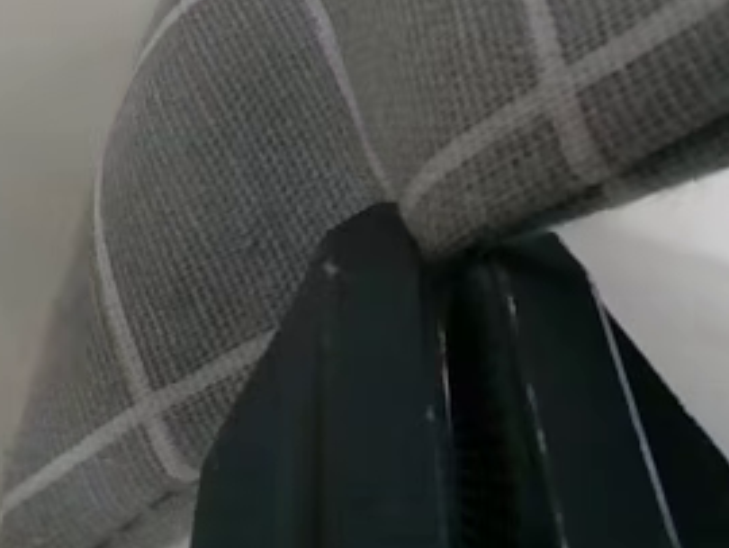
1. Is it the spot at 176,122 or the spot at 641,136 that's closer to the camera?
It's the spot at 641,136.
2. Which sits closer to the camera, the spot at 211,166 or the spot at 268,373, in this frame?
The spot at 268,373, by the look of it.
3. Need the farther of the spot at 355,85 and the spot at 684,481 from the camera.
The spot at 355,85 is further.
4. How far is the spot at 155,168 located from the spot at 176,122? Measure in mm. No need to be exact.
About 5 mm apart.
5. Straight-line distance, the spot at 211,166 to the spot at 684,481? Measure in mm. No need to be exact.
Approximately 59 mm.
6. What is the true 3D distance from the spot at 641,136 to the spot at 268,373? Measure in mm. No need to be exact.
Around 30 mm, point to point.
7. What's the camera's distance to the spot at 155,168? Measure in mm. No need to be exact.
I'd estimate 112 mm.
